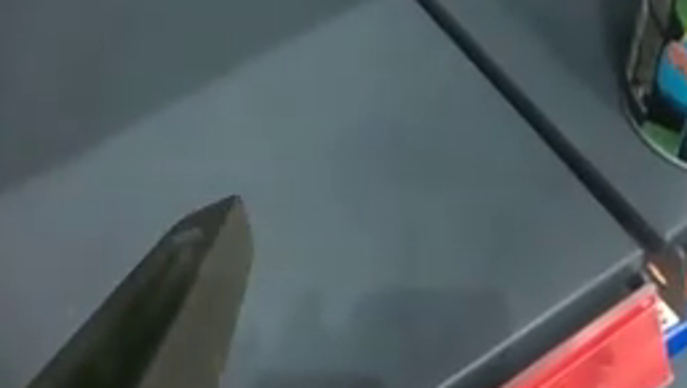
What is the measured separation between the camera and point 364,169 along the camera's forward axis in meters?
0.285

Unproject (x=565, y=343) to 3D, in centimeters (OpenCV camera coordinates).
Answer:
(6.4, 4.3, 24.7)

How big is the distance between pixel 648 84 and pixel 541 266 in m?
0.064

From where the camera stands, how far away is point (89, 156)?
30.1cm

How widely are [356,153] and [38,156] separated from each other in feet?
0.325

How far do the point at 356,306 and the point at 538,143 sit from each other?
3.12 inches

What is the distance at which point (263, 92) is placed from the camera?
306 mm

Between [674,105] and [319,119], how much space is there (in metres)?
0.114

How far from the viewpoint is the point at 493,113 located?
29.0cm

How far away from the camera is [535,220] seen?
0.267 metres

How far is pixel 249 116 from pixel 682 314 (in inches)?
6.03

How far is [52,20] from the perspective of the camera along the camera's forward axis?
332 millimetres

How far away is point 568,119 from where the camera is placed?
0.934 feet

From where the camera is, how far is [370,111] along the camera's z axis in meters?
0.297

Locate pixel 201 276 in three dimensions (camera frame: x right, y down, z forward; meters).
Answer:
(-0.016, 0.010, 0.110)

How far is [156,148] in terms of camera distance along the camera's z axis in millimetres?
299

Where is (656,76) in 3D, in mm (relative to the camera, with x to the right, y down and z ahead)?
(92, -35, 252)

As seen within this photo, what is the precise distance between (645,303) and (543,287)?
31 millimetres
